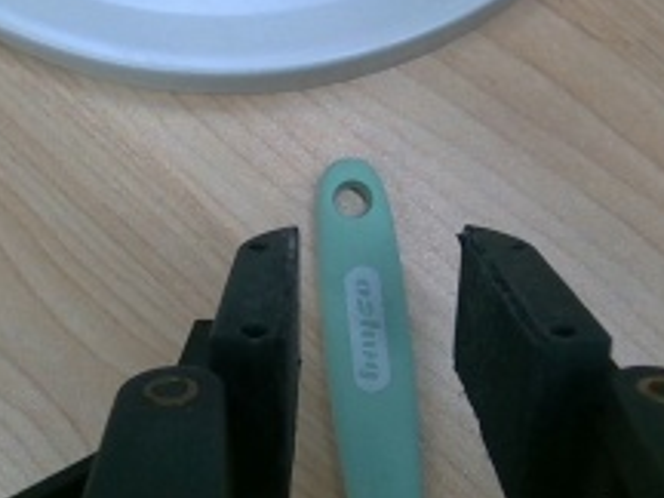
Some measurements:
Need the camera-distance difference: the mint-green utensil handle @ (373, 379) minus the spot at pixel (557, 312). Measure in centimetres. Answer: 5.5 centimetres
